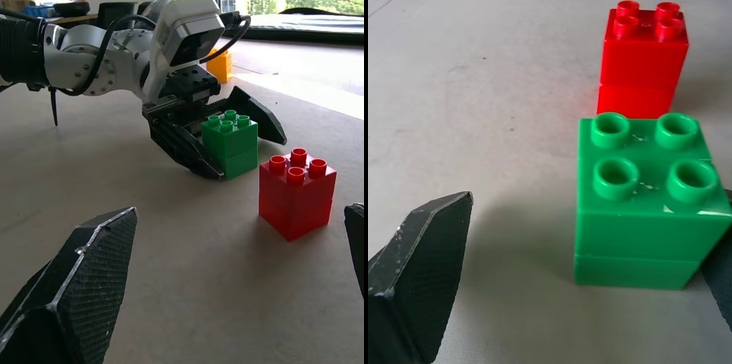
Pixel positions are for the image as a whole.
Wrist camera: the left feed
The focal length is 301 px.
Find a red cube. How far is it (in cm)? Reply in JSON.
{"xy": [297, 193], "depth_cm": 15.7}
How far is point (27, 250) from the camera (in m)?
0.179
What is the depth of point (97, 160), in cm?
26.4
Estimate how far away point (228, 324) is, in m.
0.131
